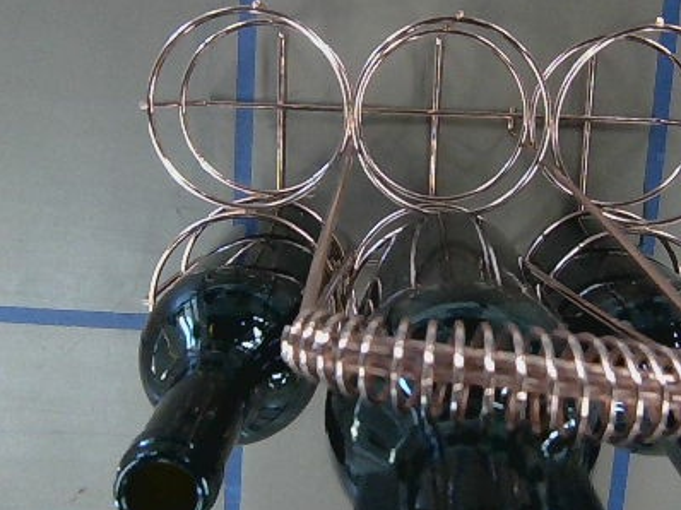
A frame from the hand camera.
Using depth, how far is the wrapped handle bar at pixel [531, 368] from pixel [248, 250]?
A: 55.2 cm B: 21.9 cm C: 34.8 cm
-> B: 21.9 cm
Pixel [384, 509] and pixel [657, 40]: which of them is farther from the lens?
A: pixel [384, 509] B: pixel [657, 40]
-> B: pixel [657, 40]
Can you tell how far the wrapped handle bar at pixel [531, 368] is from the camera?
A: 15.4 cm B: 5.5 cm C: 9.2 cm D: 25.7 cm
-> A: 15.4 cm
Camera distance of pixel [565, 47]?
A: 43.2 cm B: 21.0 cm
-> A: 43.2 cm
Find the depth of pixel [257, 319].
A: 29.5 cm B: 58.3 cm
-> A: 29.5 cm
Which is closest to the camera between pixel [94, 504] and pixel [248, 250]?
A: pixel [94, 504] B: pixel [248, 250]
-> B: pixel [248, 250]
Pixel [59, 480] — depth?
A: 50.9 cm B: 104.2 cm C: 24.9 cm
-> A: 50.9 cm
